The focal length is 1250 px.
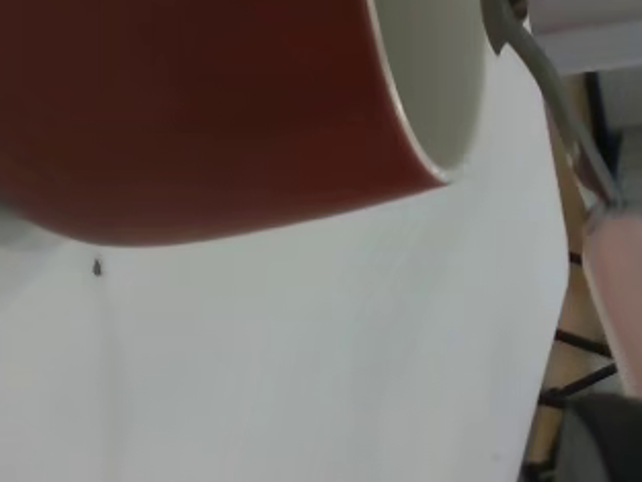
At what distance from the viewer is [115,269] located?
11.25 inches

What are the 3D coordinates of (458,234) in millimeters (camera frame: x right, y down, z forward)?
(60, -3, 563)

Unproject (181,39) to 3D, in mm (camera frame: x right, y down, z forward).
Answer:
(-22, -32, 196)

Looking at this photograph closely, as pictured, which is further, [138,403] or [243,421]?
[243,421]

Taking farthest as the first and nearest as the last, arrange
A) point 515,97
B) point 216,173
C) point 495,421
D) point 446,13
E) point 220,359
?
point 515,97 > point 495,421 > point 220,359 > point 446,13 > point 216,173

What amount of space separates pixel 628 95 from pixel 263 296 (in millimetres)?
4134

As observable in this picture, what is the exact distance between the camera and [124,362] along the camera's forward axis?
287 mm

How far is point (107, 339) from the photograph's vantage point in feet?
0.923

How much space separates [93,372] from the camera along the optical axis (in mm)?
275

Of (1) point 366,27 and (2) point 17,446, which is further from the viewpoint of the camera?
(2) point 17,446

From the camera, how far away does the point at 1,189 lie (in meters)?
0.230

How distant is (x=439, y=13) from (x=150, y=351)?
0.109m

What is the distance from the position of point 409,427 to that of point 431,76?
26.3 cm

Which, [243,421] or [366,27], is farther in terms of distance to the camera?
[243,421]

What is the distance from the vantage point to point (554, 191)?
2.586ft

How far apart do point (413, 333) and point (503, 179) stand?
184 millimetres

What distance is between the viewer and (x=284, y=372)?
37.3 cm

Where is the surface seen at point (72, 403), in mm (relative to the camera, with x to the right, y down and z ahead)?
(-53, 35, 267)

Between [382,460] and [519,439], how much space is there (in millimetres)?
219

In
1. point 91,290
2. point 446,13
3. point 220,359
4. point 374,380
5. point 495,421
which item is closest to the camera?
point 446,13

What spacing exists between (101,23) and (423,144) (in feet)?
0.202

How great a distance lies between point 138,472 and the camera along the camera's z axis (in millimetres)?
291

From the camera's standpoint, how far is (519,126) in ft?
2.299
